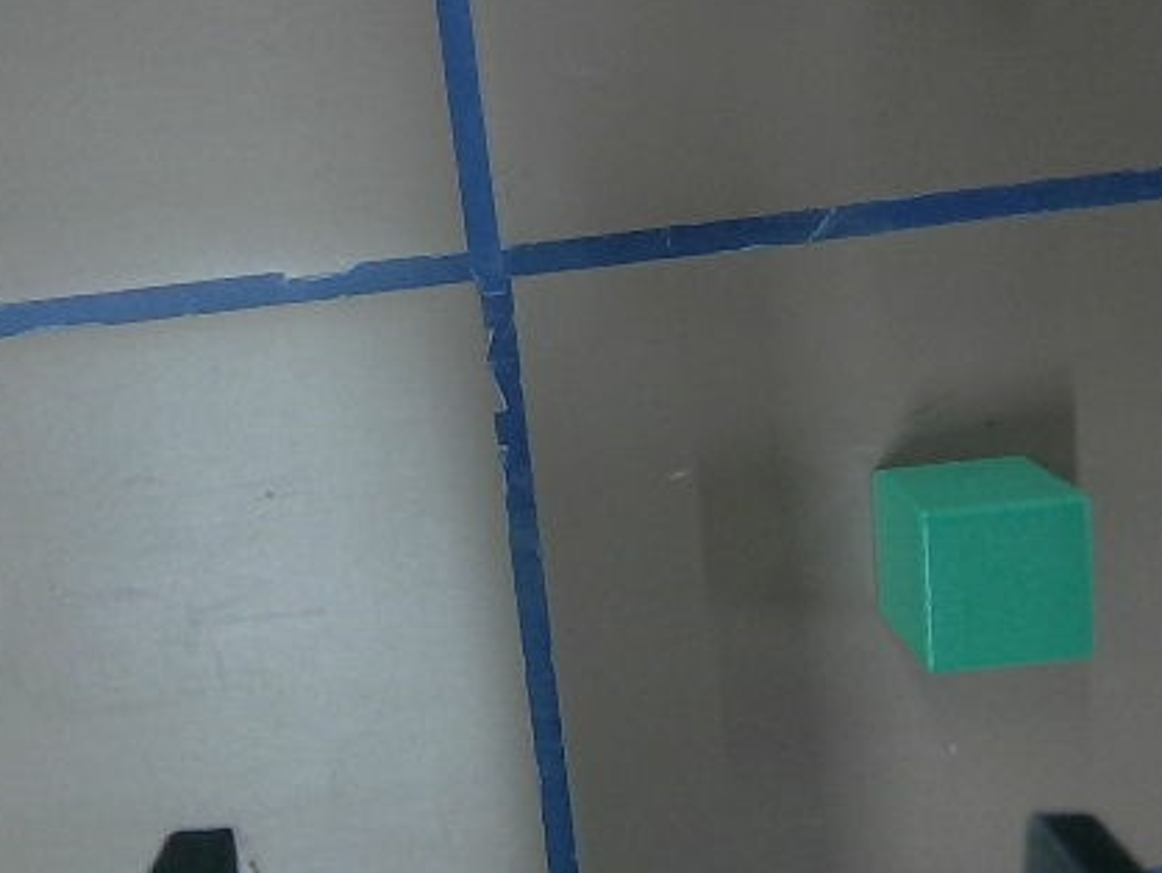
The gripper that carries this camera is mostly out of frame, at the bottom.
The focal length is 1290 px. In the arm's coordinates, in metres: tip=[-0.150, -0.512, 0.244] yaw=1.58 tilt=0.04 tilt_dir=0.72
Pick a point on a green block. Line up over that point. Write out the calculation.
Green block: pixel (979, 543)
Where the gripper would land: (543, 453)
Error right in the picture ≈ 0.122 m
Error up in the picture ≈ -0.019 m
Picture right, in the arm's axes = (cos(yaw), sin(yaw)) = (cos(1.58), sin(1.58)) = (-0.009, 1.000)
Picture up, in the arm's axes = (-sin(yaw), cos(yaw)) = (-1.000, -0.009)
Move = error right × picture right + error up × picture up = 0.122 × (-0.009, 1.000) + (-0.019) × (-1.000, -0.009) = (0.018, 0.122) m
New position = tip + move = (-0.150, -0.512) + (0.018, 0.122) = (-0.132, -0.390) m
Distance to move = √(0.018² + 0.122²) = 0.123 m
Lined up to begin with (within 0.02 m)? 0.123 ≥ 0.02, so no
